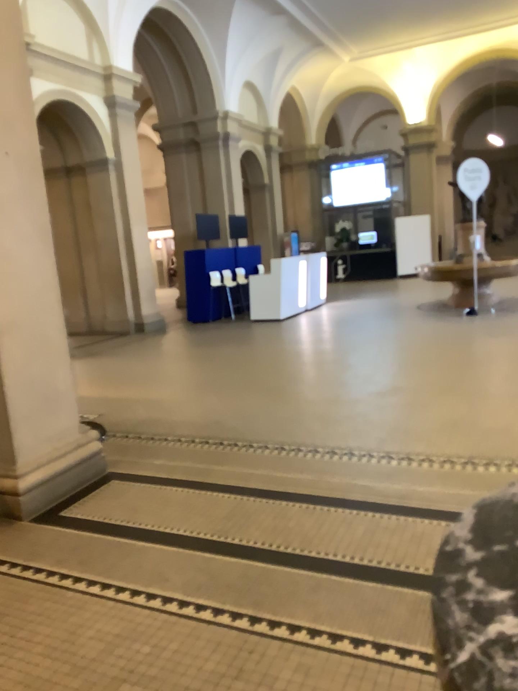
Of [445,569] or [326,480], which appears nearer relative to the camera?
[445,569]

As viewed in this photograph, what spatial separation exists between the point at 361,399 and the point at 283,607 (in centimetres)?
283

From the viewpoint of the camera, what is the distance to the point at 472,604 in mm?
442

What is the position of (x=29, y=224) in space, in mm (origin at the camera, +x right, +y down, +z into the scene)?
(-1341, -669, 3350)

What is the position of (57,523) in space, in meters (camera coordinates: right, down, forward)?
(-1.09, 1.01, 3.09)

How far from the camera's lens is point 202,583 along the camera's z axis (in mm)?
2439

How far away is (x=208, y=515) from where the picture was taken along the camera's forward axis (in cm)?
306

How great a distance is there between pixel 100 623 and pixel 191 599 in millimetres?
364

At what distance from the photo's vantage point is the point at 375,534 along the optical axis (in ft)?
8.89

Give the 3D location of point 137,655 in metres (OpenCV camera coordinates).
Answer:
(-0.43, 1.14, 2.04)

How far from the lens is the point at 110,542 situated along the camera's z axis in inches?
112

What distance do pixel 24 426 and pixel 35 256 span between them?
100cm

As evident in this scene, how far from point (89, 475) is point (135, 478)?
285 mm

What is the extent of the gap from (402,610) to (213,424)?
2607mm

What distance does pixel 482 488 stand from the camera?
3078 mm

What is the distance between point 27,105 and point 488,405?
3.80 m

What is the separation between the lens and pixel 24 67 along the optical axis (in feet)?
11.0

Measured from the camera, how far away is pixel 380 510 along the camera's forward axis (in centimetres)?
295

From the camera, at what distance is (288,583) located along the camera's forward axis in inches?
93.9
